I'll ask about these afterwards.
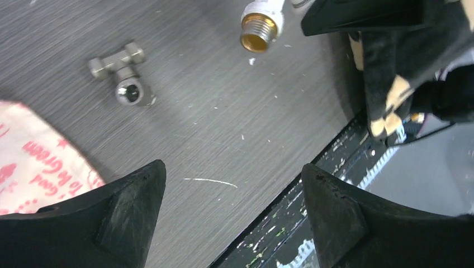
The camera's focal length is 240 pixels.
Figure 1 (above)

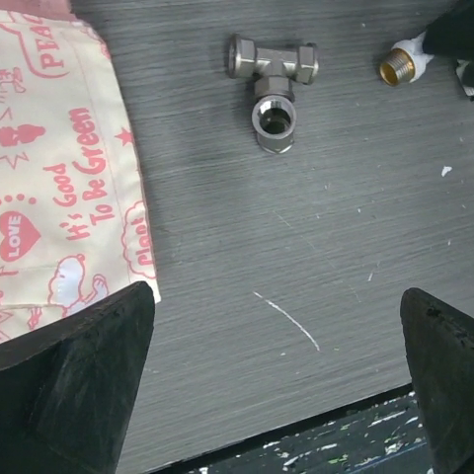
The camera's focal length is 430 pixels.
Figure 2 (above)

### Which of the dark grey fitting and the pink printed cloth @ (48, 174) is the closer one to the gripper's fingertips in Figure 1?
the dark grey fitting

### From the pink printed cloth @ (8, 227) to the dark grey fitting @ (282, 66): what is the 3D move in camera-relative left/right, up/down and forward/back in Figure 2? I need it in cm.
16.0 centimeters to the right; 9.9 centimeters up; 1.3 centimeters forward

